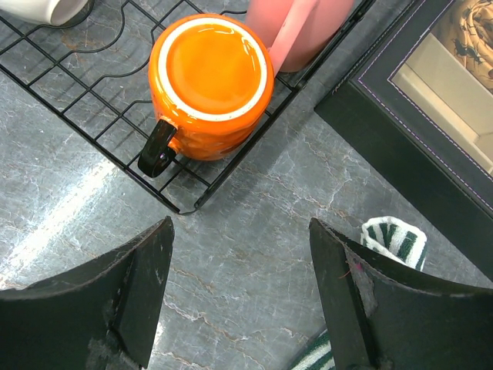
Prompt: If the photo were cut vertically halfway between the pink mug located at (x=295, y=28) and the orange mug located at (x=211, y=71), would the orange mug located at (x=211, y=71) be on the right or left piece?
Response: left

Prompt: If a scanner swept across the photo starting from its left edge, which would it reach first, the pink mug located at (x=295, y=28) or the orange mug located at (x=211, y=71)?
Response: the orange mug

